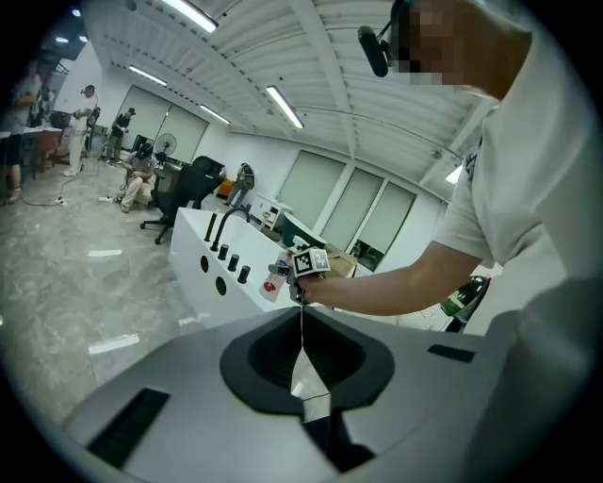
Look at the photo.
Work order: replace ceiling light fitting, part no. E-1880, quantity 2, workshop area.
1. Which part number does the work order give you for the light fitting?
E-1880
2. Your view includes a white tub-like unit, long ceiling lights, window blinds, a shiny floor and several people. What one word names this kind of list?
Inventory
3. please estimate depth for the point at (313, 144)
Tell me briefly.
Close to 3.38 metres.
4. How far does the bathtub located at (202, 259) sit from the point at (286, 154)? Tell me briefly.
Looks like 4.15 metres.
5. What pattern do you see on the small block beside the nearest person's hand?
It has a black-and-white square marker pattern.
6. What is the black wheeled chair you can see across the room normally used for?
Sitting at a desk
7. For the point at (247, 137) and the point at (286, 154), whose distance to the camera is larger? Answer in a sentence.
It's the point at (247, 137).
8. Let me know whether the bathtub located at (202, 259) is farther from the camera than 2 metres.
no
